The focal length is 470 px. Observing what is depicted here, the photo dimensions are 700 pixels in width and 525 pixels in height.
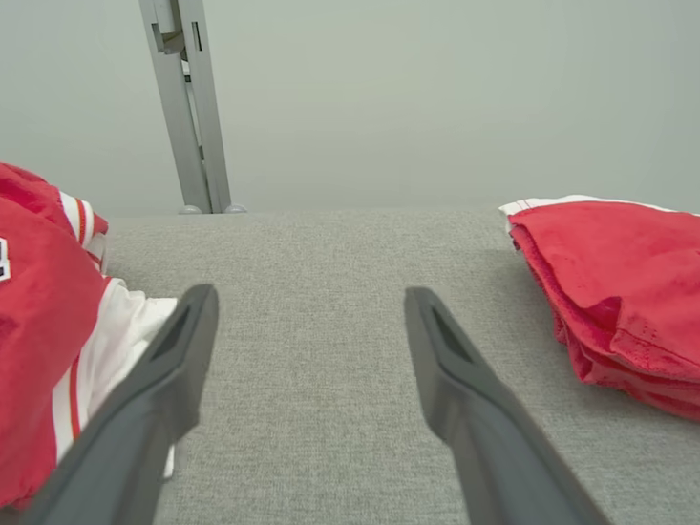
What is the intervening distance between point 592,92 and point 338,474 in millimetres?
684

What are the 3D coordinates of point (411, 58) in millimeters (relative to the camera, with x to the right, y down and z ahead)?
(80, -274, 648)

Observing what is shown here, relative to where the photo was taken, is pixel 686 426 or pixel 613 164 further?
pixel 613 164

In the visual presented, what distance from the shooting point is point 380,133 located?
2.289 ft

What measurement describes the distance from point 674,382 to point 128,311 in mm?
261

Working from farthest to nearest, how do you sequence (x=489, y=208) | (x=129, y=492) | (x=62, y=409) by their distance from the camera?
(x=489, y=208)
(x=62, y=409)
(x=129, y=492)

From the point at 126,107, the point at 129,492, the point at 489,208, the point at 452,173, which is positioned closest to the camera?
the point at 129,492

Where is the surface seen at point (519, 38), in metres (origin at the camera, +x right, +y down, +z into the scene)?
(0.221, -0.296, 0.649)

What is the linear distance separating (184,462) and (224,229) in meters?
0.23

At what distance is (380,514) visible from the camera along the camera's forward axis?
189 mm

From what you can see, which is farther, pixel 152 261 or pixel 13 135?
pixel 13 135

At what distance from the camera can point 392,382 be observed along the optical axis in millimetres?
245

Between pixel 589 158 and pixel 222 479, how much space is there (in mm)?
732

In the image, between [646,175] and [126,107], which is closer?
[126,107]

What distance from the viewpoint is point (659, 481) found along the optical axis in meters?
0.21

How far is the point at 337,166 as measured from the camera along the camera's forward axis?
0.72 m

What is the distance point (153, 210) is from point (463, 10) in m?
0.53

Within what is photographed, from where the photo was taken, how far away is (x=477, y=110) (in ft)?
2.27

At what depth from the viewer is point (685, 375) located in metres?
0.21

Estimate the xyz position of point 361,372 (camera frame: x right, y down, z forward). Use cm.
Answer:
(0.5, 5.8, 25.0)

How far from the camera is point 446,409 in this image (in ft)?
0.28

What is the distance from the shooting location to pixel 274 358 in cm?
25.5

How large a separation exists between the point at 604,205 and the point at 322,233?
19.6cm
